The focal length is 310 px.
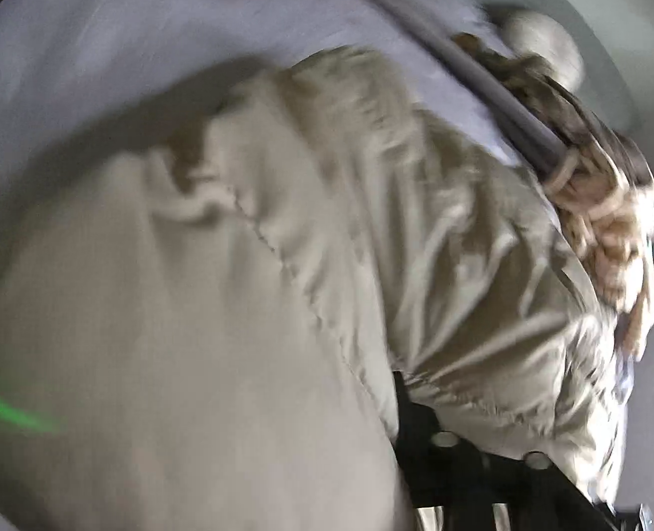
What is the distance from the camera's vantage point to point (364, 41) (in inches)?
9.50

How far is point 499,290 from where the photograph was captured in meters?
0.138

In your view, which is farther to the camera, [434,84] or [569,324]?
[434,84]

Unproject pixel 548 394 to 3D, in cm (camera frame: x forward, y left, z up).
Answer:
(11.7, -11.4, -6.3)

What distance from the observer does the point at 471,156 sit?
0.575 ft

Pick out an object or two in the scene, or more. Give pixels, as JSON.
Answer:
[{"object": "pale lilac bed sheet", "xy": [98, 61]}, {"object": "beige padded jacket", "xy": [248, 285]}]

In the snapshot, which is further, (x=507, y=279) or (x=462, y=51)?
(x=462, y=51)

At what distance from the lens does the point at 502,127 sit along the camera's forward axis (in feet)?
1.302

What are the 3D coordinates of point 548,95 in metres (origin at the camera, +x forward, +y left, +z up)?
(0.329, -0.330, 0.281)

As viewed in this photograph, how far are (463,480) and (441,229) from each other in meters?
0.120

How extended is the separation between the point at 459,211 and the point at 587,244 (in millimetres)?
528

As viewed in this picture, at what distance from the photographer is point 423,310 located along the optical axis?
0.431 feet

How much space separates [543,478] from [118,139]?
0.187 m

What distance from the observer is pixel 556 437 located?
11.1 cm

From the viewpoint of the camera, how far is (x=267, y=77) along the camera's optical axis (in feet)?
0.414

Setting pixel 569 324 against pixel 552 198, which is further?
pixel 552 198

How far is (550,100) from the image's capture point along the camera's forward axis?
332 mm

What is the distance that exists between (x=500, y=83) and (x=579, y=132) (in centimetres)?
15.6
